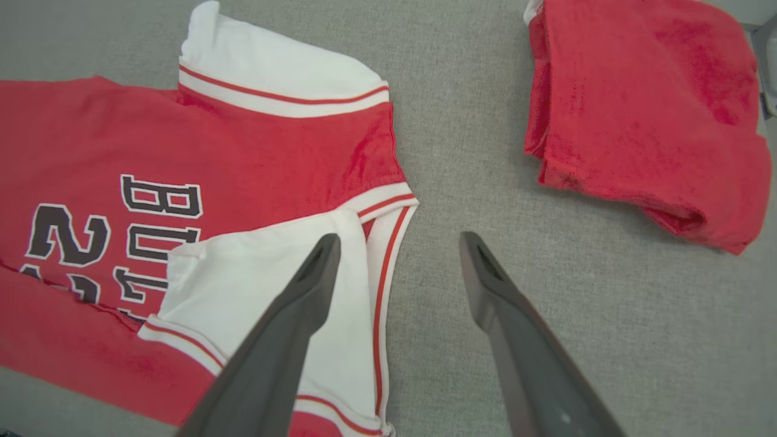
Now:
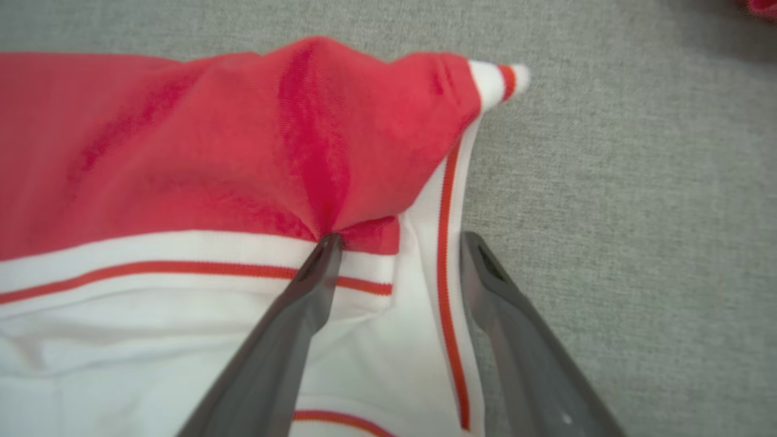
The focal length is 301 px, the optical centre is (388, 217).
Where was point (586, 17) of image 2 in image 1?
[465, 170]
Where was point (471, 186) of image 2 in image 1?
[395, 263]
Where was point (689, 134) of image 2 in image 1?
[513, 239]
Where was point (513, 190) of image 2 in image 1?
[416, 266]
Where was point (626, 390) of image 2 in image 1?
[468, 374]
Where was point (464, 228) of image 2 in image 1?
[390, 285]
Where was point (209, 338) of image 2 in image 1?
hidden
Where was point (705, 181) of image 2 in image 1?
[519, 265]
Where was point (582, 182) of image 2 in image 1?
[452, 264]
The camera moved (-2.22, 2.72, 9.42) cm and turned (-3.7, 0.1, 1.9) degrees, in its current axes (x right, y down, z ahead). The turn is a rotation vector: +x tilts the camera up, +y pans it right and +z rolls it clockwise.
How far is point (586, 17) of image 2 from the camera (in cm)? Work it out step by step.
Match in image 1: (465, 170)
Lens distortion: small
Without the rotation = (465, 170) rotated by (3.7, -0.1, -1.9) degrees = (463, 147)
Shift in y = 147 − 17 = 130 px
Pixels from centre = 147 − 217 = -70 px
Depth = (focal length × move down − pixels from centre × move ahead) ÷ shift = (301 × 2.72 − (-70) × 9.42) ÷ 130 = (818.72 − (-659.4)) ÷ 130 = 1478.12 ÷ 130 = 11.4 cm
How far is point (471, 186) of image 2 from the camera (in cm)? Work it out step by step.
Match in image 1: (395, 263)
Lens distortion: small
Without the rotation = (395, 263) rotated by (3.7, -0.1, -1.9) degrees = (396, 243)
Shift in x = 396 − 471 = -75 px
Pixels from centre = 396 − 388 = 8 px
Depth = (focal length × move right − pixels from centre × move ahead) ÷ shift = (301 × (-2.22) − 8 × 9.42) ÷ (-75) = (-668.22 − 75.36) ÷ (-75) = -743.58 ÷ (-75) = 9.9 cm
